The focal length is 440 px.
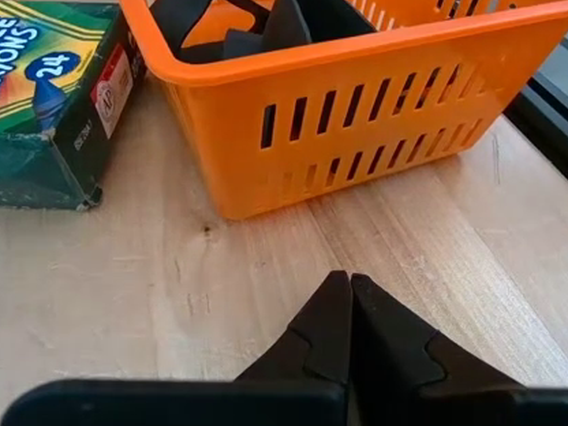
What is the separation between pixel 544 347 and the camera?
0.473ft

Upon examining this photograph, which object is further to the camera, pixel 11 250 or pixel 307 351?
pixel 11 250

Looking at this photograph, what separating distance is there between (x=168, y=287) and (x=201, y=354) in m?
0.027

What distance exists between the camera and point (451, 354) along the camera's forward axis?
0.215 feet

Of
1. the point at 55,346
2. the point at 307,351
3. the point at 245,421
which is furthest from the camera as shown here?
the point at 55,346

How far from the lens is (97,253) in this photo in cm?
15.8

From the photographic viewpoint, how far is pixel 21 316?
0.471 feet

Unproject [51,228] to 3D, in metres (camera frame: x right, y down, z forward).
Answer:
(-0.085, 0.006, 0.165)

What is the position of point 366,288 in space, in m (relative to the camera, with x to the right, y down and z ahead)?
(0.018, 0.016, 0.095)

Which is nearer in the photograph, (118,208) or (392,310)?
(392,310)

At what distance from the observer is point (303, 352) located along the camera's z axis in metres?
0.066

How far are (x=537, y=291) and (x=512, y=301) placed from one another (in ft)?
0.036

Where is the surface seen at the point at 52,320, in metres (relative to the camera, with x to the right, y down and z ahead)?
(-0.074, 0.034, 0.143)

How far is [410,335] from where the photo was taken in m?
0.072

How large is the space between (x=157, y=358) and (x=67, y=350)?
0.091 feet

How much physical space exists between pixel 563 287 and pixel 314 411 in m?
0.159

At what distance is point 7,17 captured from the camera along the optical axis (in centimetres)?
17.4

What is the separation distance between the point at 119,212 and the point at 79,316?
0.138 ft

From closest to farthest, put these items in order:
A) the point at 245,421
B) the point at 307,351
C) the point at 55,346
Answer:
1. the point at 245,421
2. the point at 307,351
3. the point at 55,346

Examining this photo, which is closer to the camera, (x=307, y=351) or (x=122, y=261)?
(x=307, y=351)

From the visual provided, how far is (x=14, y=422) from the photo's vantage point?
37 mm

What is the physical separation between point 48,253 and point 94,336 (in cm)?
3.8

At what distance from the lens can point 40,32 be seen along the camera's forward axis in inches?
6.70
